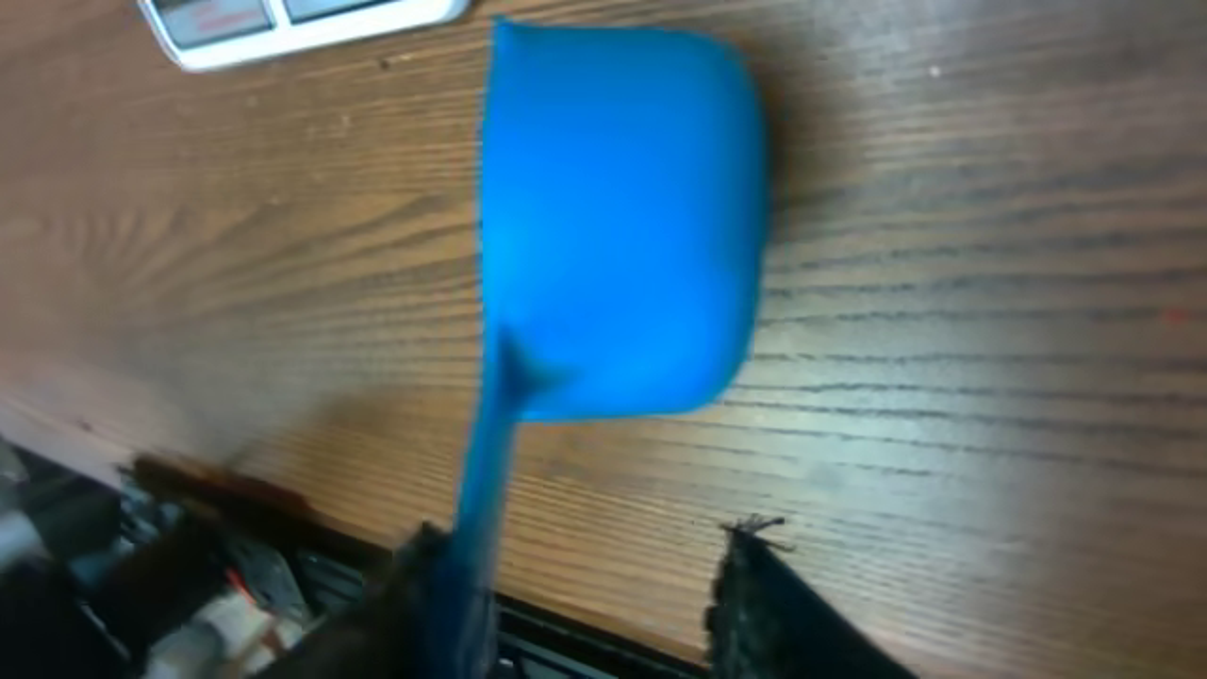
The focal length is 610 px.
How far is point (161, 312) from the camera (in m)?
0.37
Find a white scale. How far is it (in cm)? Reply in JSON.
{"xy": [215, 34], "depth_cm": 22.5}
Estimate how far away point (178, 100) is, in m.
0.28
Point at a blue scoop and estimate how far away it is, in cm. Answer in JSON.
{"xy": [627, 197], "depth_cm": 10.0}
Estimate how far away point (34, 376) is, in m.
0.56
